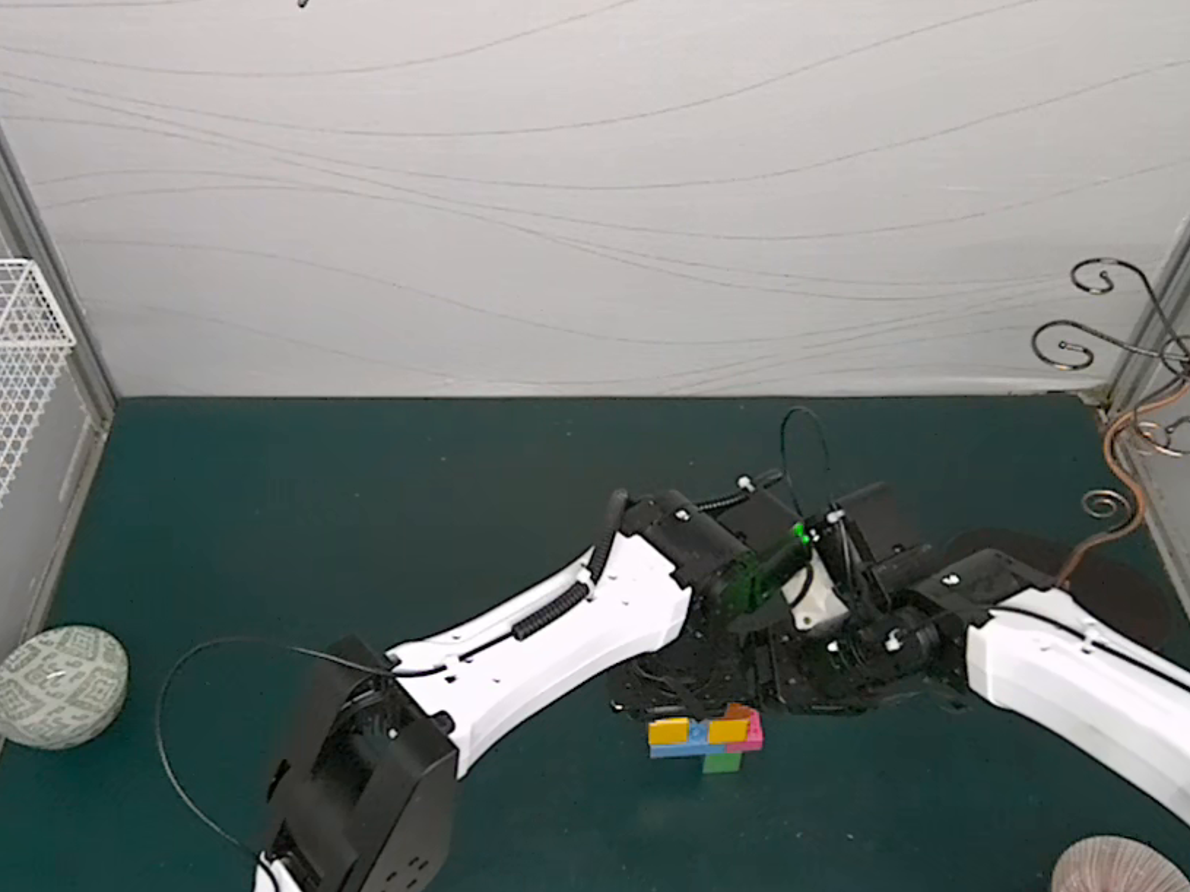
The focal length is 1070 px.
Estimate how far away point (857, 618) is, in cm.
74.5
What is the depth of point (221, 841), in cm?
54.6
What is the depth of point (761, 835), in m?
0.910
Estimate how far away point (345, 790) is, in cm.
55.1
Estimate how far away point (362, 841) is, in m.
0.526
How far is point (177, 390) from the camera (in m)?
1.277
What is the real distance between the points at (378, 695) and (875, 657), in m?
0.309
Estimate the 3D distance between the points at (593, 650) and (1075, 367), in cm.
46.9
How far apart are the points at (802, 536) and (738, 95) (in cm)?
46.9
